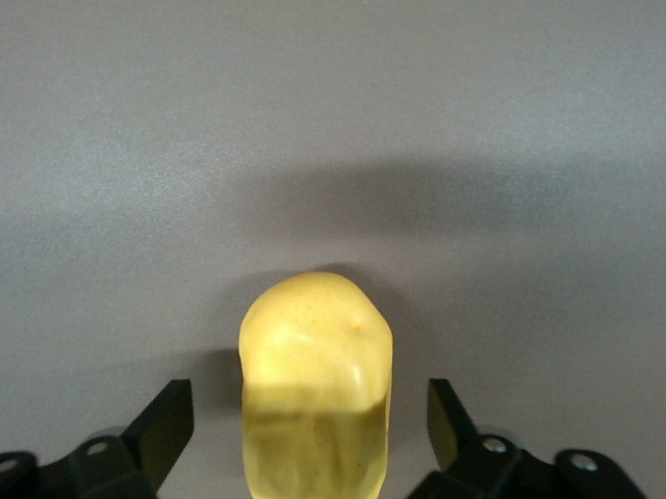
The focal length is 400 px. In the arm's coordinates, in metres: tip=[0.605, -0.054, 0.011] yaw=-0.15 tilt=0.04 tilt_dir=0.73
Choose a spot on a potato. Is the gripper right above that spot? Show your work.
Potato: at (314, 391)
Going straight down, the gripper lands at: (310, 406)
Gap right in the image ~ 0.003 m
Gap up in the image ~ 0.019 m
Image right, in the arm's axes = (cos(yaw), sin(yaw)) = (cos(-0.15), sin(-0.15)) = (0.989, -0.149)
Image up, in the arm's axes = (-sin(yaw), cos(yaw)) = (0.149, 0.989)
Move = gap right * image right + gap up * image up = 0.003 * (0.989, -0.149) + 0.019 * (0.149, 0.989) = (0.006, 0.018) m
Goal = tip + move = (0.605, -0.054) + (0.006, 0.018) = (0.611, -0.036) m
Length of the move = sqrt(0.006**2 + 0.018**2) = 0.019 m
Lined up (within 0.02 m)? 0.019 < 0.02, so yes
